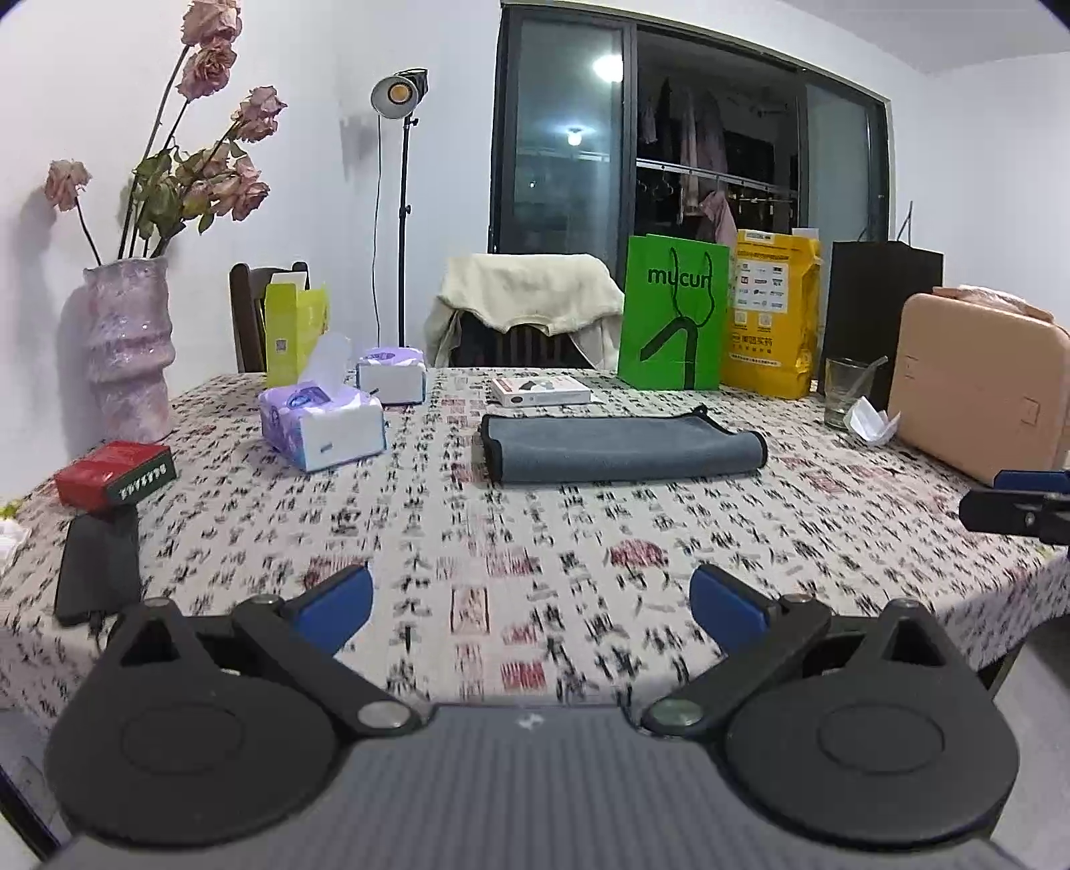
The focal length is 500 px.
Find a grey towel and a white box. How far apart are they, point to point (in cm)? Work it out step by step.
Grey towel: at (689, 445), depth ≈ 49.4 cm
White box: at (540, 388), depth ≈ 71.7 cm
Difference in the image plane ≈ 16.9 cm
Depth difference = 71.7 − 49.4 = 22.3 cm
Total distance = √(difference in the image plane² + depth difference²) = √(16.9² + 22.3²) = 28.0 cm
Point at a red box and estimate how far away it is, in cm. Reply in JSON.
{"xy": [120, 472], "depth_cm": 34.6}
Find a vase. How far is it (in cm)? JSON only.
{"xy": [128, 345], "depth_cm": 44.5}
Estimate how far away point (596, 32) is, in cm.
179.6
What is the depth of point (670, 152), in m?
3.012
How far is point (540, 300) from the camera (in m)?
1.604
